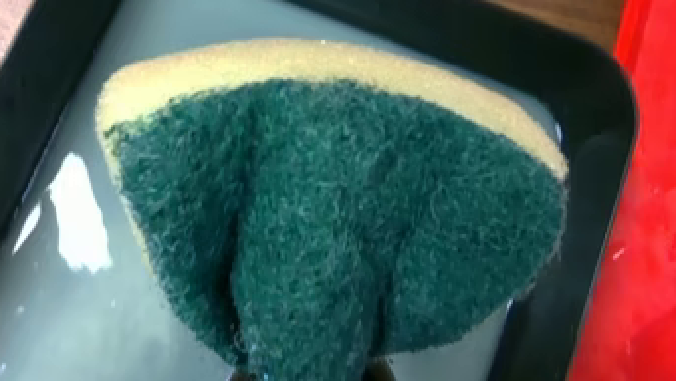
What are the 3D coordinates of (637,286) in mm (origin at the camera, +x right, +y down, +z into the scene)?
(105, 34, 233)

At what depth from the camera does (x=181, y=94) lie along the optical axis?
0.203 ft

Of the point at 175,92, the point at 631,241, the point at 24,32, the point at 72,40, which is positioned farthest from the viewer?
the point at 631,241

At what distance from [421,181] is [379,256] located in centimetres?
1.0

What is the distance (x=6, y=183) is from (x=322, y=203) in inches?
6.97

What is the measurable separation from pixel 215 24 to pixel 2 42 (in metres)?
0.08

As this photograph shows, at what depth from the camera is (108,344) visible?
217mm

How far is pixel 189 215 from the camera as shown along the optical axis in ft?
0.22

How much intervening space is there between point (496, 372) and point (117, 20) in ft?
0.60

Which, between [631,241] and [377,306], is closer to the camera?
[377,306]

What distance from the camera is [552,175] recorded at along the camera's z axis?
70mm

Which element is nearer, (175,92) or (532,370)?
(175,92)

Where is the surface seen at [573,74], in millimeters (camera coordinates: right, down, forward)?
(79, -39, 215)

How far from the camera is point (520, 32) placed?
0.21m

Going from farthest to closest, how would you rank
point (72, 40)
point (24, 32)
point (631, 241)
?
point (631, 241)
point (72, 40)
point (24, 32)

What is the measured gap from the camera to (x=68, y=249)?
22.0cm

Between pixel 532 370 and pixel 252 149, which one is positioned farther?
pixel 532 370

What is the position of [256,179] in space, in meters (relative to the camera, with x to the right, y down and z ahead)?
(-0.009, -0.001, 0.068)

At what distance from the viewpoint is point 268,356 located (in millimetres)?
72

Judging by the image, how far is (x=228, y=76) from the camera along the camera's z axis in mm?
64

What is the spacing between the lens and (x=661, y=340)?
0.23 metres

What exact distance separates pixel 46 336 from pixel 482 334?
5.80 inches

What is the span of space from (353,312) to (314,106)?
0.02m
